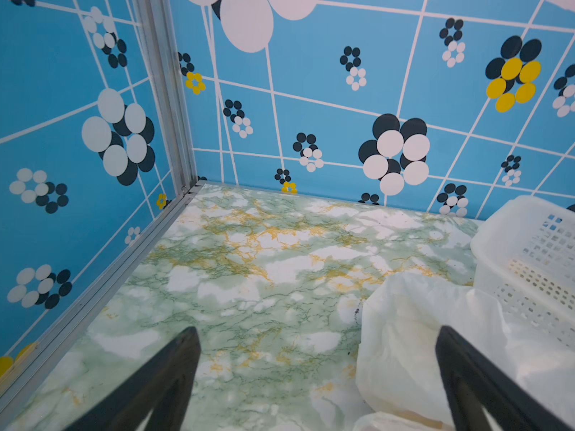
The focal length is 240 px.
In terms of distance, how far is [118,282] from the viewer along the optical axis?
0.373 metres

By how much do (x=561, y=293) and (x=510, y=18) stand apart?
1.424 ft

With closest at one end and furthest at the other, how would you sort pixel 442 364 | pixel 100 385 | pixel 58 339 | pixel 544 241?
1. pixel 442 364
2. pixel 100 385
3. pixel 58 339
4. pixel 544 241

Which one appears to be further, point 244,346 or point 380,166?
point 380,166

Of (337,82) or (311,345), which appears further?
(337,82)

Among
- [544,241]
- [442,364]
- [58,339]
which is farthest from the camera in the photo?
[544,241]

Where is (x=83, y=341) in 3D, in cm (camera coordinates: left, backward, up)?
(22.0, -30.5, -12.8)

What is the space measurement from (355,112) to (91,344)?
502 millimetres

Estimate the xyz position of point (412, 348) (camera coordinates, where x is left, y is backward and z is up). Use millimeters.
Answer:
(-106, -198, -104)

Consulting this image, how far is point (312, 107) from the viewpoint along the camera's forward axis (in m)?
0.470

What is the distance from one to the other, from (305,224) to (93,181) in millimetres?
333

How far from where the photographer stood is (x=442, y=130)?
1.473ft

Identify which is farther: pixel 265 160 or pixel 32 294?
pixel 265 160

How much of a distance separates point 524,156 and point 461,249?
24.1 centimetres

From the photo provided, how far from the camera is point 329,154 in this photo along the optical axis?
0.517 m

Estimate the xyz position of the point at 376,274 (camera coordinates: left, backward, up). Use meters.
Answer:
(-0.147, -0.381, -0.088)

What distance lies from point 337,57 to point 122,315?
1.591ft

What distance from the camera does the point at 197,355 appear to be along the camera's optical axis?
0.097 m

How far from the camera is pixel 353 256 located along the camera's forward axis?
410 millimetres

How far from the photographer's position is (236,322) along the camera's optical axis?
0.321m

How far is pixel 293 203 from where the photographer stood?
518mm

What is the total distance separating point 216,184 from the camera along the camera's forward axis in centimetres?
58.8

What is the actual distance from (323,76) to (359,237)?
0.292 metres
